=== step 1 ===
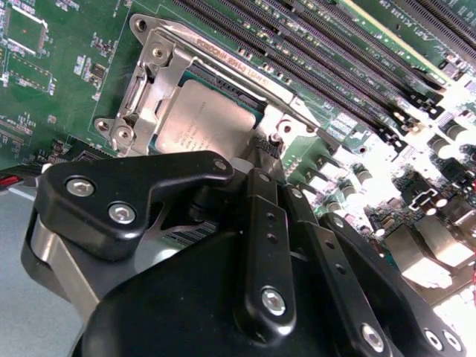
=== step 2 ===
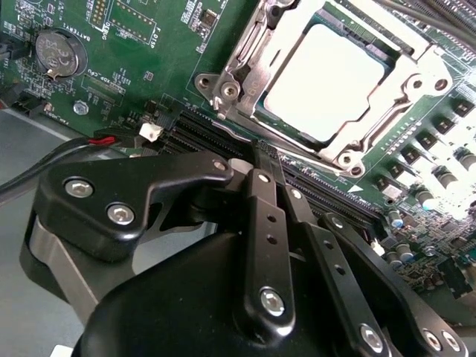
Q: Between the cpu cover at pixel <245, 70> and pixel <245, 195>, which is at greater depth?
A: the cpu cover at pixel <245, 70>
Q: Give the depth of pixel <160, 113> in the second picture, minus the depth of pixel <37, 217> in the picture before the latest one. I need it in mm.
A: 60 millimetres
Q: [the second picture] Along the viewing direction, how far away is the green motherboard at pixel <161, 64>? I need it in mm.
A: 140 millimetres
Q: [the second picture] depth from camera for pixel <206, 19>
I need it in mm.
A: 128 millimetres
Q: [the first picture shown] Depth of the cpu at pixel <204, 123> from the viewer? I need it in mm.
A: 145 millimetres
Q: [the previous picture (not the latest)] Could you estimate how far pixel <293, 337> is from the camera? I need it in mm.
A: 65 millimetres
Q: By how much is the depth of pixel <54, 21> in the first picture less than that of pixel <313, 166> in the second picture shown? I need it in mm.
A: 33 millimetres
